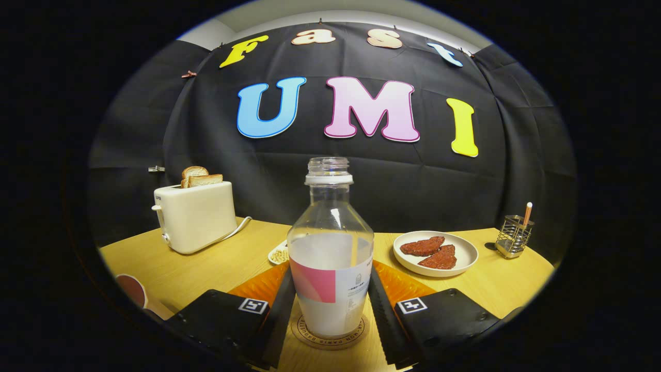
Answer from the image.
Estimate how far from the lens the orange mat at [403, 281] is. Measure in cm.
9.7 cm or so.
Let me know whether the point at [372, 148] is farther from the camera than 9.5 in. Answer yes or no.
Yes.
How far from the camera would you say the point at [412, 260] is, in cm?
Estimated at 30.6 cm.
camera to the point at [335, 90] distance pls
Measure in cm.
53.4 cm, roughly.
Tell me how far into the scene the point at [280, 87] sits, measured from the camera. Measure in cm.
Approximately 55.1 cm.
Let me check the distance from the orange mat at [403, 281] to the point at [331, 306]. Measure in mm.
roughly 56 mm
